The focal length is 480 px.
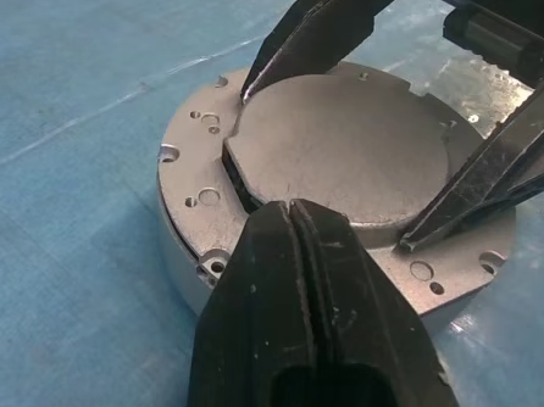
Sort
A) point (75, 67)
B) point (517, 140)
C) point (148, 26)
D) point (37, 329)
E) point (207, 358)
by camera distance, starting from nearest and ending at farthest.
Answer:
point (207, 358)
point (517, 140)
point (37, 329)
point (75, 67)
point (148, 26)

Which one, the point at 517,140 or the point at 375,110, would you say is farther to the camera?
the point at 375,110

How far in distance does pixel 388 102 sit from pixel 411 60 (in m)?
0.111

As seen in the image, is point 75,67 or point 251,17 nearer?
point 75,67

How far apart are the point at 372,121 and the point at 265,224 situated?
58 mm

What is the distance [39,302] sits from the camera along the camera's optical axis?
0.130 m

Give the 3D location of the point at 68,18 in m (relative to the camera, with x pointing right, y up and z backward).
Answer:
(-0.097, 0.089, -0.218)

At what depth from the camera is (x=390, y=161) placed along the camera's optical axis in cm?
12.2

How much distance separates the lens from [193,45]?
218mm

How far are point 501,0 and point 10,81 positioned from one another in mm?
179

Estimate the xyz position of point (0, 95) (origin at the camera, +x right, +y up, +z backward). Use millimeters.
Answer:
(-107, 42, -179)

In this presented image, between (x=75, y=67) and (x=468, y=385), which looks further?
(x=75, y=67)

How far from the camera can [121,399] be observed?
11.9 centimetres

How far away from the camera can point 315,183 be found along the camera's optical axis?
0.376ft

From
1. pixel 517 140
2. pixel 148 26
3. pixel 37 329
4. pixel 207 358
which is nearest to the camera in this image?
pixel 207 358

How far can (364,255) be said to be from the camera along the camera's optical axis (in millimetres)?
75

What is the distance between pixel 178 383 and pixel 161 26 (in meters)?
0.168

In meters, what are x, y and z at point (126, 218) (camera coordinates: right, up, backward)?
(-0.046, -0.005, -0.151)

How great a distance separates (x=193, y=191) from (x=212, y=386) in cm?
6.6

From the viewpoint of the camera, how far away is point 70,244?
142mm

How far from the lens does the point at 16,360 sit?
120mm

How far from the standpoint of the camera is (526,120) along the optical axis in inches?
4.14
